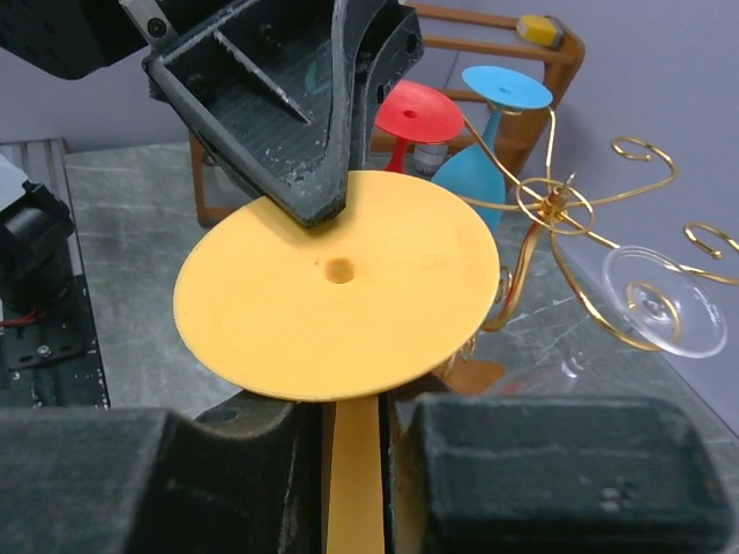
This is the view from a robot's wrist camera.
- What is the true 3D distance from the spot at pixel (x=80, y=309) to the spot at pixel (x=417, y=151)? A rough figure will do.
- 23 inches
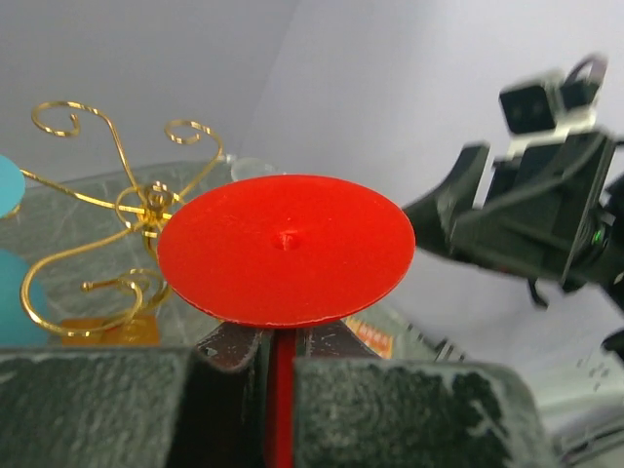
- What is the true 3D distance from the spot at pixel (x=37, y=306) to the spot at pixel (x=214, y=92)? A rough figure will do.
- 25 inches
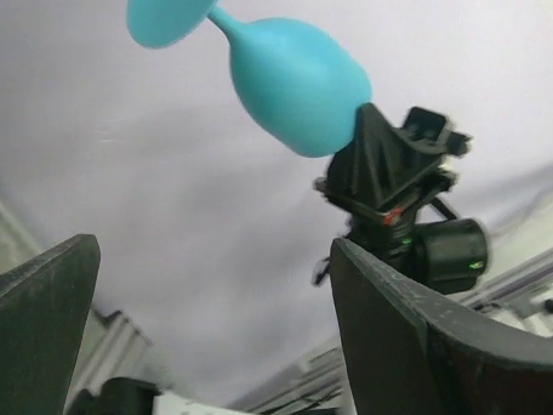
- What is the true 3D distance from the spot at pixel (x=323, y=354) to the spot at pixel (x=383, y=308)? A rough figure will do.
- 32 inches
